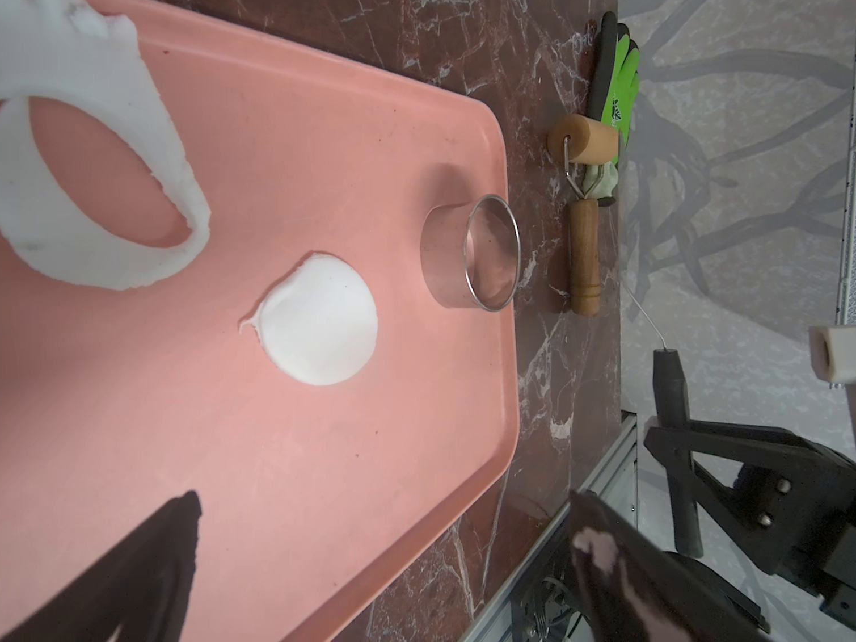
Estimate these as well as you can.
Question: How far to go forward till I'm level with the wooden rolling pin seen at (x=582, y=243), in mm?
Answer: It's 322 millimetres.

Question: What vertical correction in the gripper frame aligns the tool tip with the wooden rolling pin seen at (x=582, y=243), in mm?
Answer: Move the gripper 44 millimetres down.

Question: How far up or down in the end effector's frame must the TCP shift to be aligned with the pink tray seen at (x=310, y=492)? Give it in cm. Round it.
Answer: It's 8 centimetres down in the gripper's frame.

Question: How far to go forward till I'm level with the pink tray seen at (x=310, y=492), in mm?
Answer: It's 70 millimetres.

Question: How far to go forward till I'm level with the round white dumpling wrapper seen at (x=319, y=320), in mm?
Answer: It's 103 millimetres.

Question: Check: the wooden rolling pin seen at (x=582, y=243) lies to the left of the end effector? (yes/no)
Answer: no

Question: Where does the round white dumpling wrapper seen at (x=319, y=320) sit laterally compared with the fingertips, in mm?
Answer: 30 millimetres left.

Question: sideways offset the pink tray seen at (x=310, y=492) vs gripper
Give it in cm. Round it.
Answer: Around 4 centimetres left.

